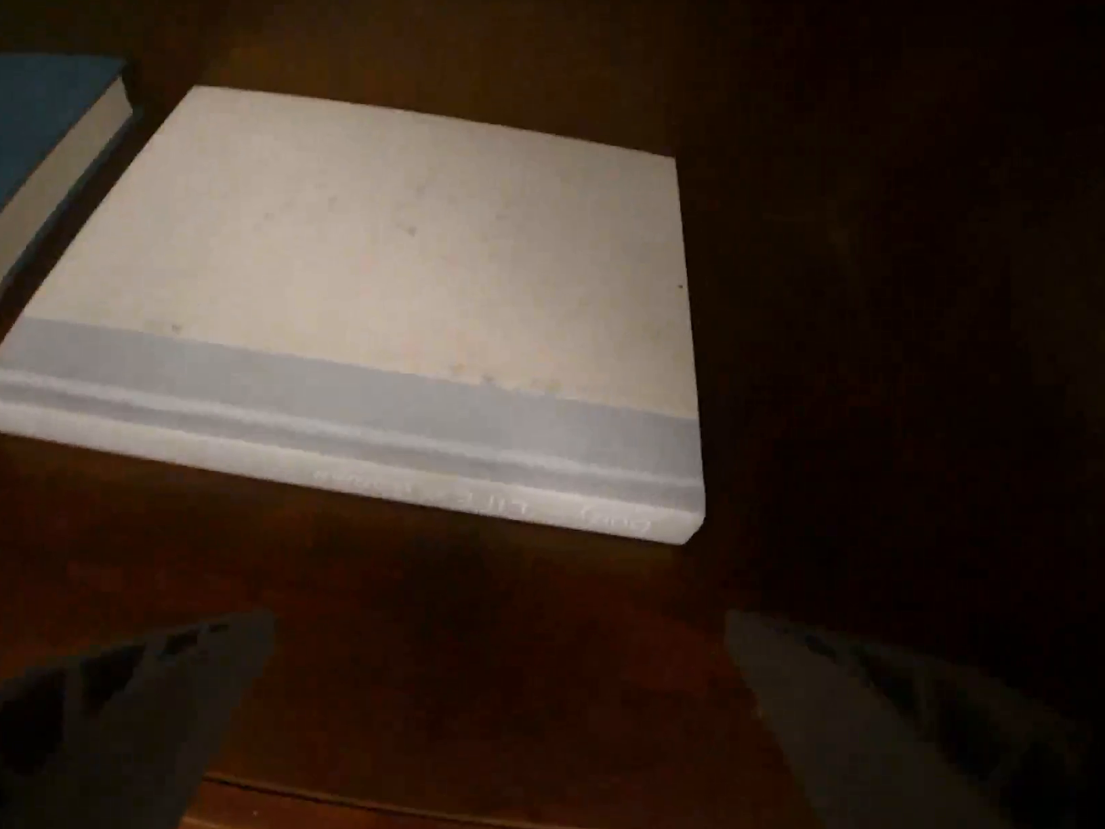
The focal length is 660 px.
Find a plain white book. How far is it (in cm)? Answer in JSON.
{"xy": [316, 293], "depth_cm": 23.2}
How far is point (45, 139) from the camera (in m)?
0.248
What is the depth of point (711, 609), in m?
0.206
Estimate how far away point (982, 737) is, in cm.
6.6
